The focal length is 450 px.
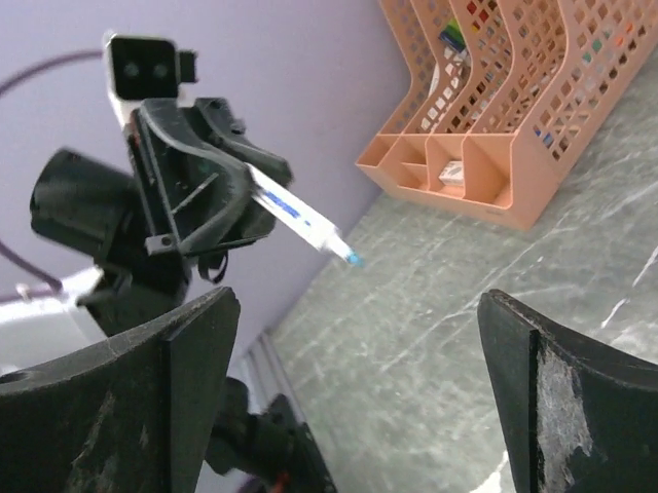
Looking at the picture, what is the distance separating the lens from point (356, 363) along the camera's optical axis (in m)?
0.576

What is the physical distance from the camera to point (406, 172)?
0.669m

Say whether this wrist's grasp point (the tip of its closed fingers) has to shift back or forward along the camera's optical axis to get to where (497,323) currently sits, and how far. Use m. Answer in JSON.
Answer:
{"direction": "back", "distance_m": 0.031}

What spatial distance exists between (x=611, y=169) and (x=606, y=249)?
100 mm

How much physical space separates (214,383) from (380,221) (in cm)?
63.4

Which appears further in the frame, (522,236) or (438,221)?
(438,221)

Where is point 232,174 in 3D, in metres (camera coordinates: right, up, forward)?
(-0.047, 0.036, 0.225)

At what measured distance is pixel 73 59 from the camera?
24.95 inches

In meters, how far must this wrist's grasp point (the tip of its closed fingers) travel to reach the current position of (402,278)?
0.465

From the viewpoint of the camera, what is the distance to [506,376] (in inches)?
4.37

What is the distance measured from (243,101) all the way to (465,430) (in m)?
0.572

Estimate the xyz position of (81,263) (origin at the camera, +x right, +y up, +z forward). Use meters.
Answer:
(-0.365, -0.025, 0.700)

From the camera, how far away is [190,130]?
0.276 m

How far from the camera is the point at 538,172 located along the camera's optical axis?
1.505ft

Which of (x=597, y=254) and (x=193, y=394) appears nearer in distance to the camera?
(x=193, y=394)

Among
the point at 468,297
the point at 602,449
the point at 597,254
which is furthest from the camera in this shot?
the point at 468,297

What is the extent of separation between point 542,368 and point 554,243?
0.396 metres

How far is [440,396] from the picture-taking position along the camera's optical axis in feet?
1.440

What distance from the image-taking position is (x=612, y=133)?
0.458m

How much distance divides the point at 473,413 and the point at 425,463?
2.59 inches

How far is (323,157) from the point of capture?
2.560ft

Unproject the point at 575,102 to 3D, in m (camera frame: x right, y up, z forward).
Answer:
(0.270, 0.159, 0.461)

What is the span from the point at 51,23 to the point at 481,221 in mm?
614

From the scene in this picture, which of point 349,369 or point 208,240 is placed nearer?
point 208,240

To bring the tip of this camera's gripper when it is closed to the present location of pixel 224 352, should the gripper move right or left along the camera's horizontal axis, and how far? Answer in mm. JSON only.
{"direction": "left", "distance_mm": 41}

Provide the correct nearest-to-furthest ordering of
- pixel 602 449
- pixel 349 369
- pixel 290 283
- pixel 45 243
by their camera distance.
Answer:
pixel 602 449 < pixel 349 369 < pixel 45 243 < pixel 290 283

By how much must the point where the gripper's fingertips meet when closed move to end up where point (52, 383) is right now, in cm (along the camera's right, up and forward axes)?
(-5.3, -0.3, -7.5)
